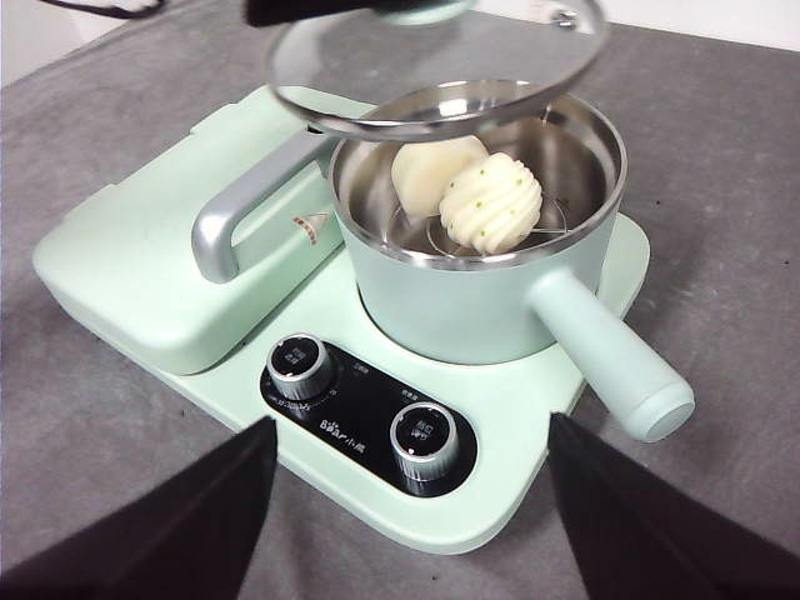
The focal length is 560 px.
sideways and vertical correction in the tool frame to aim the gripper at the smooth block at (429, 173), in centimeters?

Right 1.1 centimeters, up 2.1 centimeters

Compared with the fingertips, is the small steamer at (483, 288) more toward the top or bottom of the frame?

Top

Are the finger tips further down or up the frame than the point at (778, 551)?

Up

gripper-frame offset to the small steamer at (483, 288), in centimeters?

Right 3.4 centimeters, down 2.1 centimeters, forward 14.8 centimeters

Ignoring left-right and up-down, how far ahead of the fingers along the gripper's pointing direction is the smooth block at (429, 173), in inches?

9.0 inches

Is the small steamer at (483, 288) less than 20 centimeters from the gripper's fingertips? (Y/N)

Y

